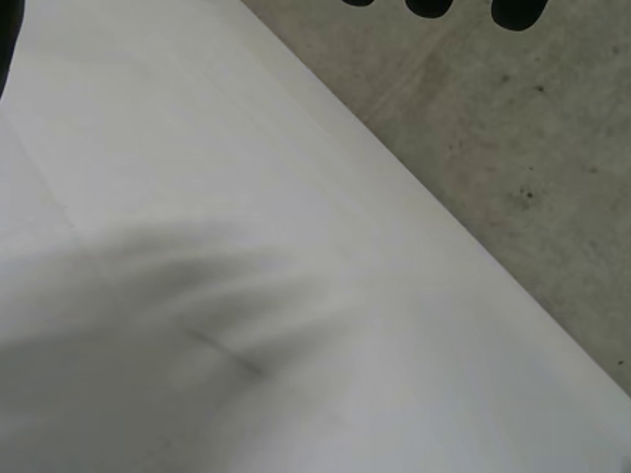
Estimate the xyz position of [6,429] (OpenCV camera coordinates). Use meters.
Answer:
(-0.083, 0.052, 0.146)

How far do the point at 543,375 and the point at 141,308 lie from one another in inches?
14.47

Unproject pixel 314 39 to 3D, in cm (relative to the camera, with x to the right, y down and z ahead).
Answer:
(-0.2, -27.4, 76.6)

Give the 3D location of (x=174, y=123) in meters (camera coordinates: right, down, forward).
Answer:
(-0.089, -0.072, 0.345)

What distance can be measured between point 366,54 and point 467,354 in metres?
0.464

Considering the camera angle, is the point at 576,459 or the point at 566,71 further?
the point at 566,71

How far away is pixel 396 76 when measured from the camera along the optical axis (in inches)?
28.22

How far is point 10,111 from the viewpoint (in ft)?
0.791

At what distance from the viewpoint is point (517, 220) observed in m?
0.663

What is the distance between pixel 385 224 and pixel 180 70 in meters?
0.208

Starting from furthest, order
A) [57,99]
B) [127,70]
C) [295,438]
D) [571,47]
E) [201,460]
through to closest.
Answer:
[571,47] → [127,70] → [57,99] → [295,438] → [201,460]

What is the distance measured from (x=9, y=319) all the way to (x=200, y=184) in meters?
0.155

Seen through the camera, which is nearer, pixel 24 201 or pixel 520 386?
pixel 24 201

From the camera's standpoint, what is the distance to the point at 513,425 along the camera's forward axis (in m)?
0.363

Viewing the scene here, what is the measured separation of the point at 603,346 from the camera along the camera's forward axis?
2.075 ft

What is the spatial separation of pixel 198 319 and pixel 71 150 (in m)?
0.103

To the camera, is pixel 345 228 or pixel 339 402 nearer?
pixel 339 402

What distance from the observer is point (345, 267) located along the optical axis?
360 millimetres

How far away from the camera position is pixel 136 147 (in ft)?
0.958

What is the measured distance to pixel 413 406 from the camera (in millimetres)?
297

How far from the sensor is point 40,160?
233mm

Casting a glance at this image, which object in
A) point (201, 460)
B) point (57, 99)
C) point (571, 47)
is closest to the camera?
point (201, 460)

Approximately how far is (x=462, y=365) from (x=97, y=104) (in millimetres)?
275
